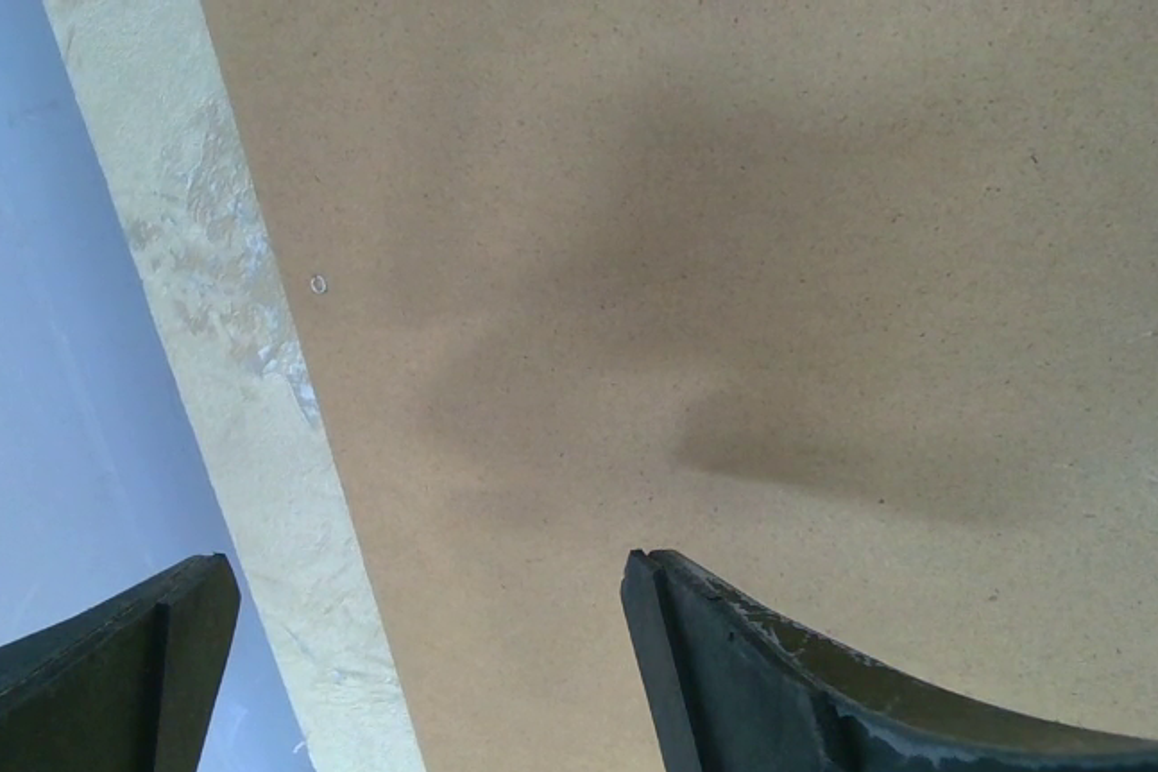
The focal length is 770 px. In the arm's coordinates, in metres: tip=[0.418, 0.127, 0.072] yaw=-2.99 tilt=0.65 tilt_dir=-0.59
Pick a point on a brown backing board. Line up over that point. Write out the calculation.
Brown backing board: pixel (766, 260)
Where the gripper would land: (546, 466)
Offset right in the picture ≈ 0.044 m
Offset up in the picture ≈ 0.055 m
Picture right, in the arm's axes = (cos(yaw), sin(yaw)) = (cos(-2.99), sin(-2.99)) = (-0.989, -0.151)
Picture up, in the arm's axes = (-sin(yaw), cos(yaw)) = (0.151, -0.989)
Move = offset right × picture right + offset up × picture up = 0.044 × (-0.989, -0.151) + 0.055 × (0.151, -0.989) = (-0.035, -0.061) m
Target = tip + move = (0.418, 0.127) + (-0.035, -0.061) = (0.383, 0.066) m
Length of the move = √((-0.035)² + (-0.061)²) = 0.070 m
Already lined up (within 0.02 m)? 0.070 ≥ 0.02, so no
